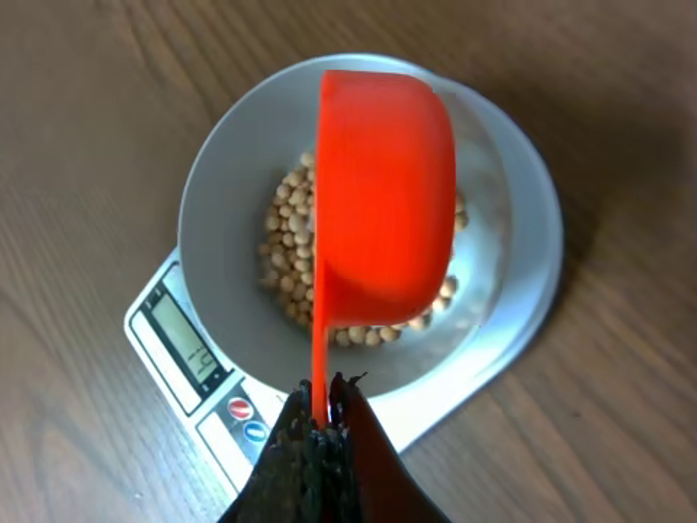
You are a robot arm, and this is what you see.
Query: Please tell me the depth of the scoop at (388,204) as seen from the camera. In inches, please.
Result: 3.7
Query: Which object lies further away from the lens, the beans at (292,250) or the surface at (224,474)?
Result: surface at (224,474)
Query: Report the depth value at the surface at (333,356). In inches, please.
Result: 7.4
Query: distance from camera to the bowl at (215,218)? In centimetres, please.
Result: 18.8
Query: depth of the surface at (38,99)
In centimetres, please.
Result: 32.4
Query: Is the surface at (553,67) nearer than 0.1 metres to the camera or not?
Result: No.
